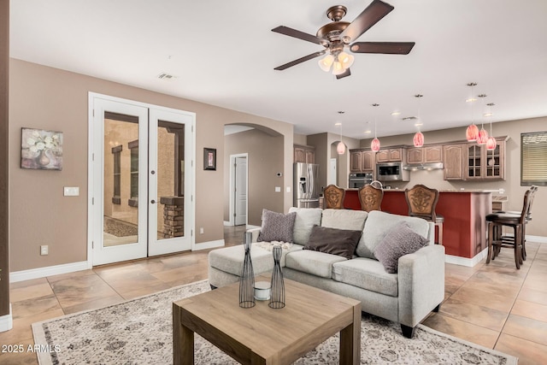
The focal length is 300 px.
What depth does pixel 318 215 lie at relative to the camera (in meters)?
3.71

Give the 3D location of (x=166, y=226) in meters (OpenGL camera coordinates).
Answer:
(-1.82, -0.74, -5.07)

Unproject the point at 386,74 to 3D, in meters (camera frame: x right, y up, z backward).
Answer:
(1.54, 1.47, -4.08)

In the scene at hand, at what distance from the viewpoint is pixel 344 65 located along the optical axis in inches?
103

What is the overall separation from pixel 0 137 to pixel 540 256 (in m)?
7.37

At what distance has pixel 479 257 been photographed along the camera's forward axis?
4746mm

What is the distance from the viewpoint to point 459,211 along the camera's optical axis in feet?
14.9

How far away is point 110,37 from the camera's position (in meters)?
3.11

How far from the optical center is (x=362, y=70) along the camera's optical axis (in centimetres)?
395

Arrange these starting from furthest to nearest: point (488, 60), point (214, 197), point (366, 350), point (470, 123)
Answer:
1. point (470, 123)
2. point (214, 197)
3. point (488, 60)
4. point (366, 350)

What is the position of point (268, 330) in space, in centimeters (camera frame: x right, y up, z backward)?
(-2, -78, -157)

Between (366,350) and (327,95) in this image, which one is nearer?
(366,350)

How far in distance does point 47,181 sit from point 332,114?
5.16 meters

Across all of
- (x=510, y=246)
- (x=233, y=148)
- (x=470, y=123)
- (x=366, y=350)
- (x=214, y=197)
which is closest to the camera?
(x=366, y=350)

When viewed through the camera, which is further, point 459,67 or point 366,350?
point 459,67

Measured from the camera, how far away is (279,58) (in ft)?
11.9

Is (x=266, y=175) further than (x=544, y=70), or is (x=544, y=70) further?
(x=266, y=175)

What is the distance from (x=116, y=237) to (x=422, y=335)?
165 inches

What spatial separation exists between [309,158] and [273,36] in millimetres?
5635

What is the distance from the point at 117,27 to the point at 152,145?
2.19m

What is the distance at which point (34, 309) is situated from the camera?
2.84 meters

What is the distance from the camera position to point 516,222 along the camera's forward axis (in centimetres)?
444

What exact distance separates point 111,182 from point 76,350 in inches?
111
